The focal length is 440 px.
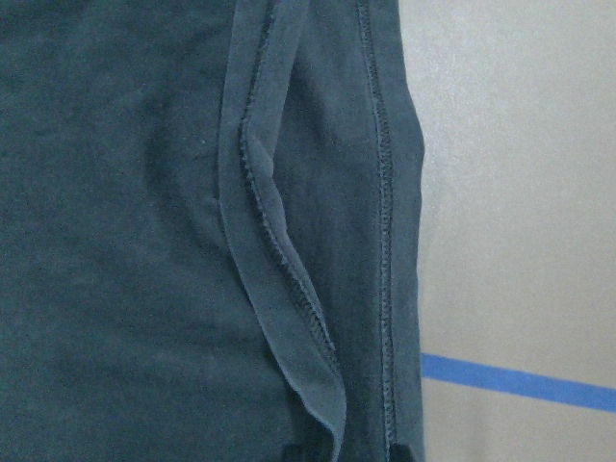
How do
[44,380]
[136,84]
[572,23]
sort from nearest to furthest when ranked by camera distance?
[44,380], [136,84], [572,23]

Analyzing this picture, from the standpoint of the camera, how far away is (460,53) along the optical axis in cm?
22.0

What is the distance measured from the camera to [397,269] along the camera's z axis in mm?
184

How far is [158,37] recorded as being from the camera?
192 millimetres

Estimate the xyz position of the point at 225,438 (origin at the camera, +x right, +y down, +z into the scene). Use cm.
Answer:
(-3.2, 7.9, 16.9)

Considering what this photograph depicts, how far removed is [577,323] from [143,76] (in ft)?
0.713

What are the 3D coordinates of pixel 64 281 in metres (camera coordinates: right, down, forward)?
(-0.095, 0.020, 0.172)

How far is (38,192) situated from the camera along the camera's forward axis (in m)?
0.171

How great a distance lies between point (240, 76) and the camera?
7.67 inches

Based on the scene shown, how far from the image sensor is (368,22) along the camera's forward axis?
21.4 centimetres

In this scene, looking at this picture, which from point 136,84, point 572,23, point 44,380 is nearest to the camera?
point 44,380

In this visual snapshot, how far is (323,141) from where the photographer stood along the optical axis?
19.2 cm

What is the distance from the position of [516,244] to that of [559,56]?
0.103m

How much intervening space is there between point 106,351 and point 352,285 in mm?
98

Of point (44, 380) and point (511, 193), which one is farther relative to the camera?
point (511, 193)

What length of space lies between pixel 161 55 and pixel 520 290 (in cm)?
18.8

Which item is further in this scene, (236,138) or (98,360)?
(236,138)

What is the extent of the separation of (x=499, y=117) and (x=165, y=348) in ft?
0.600

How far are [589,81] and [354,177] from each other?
138mm

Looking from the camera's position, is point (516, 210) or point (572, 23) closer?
point (516, 210)

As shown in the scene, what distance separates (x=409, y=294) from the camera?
18.7 centimetres

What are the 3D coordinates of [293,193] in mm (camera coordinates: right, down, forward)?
(-7, -15, 187)

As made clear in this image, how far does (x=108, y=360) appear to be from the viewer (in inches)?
6.65
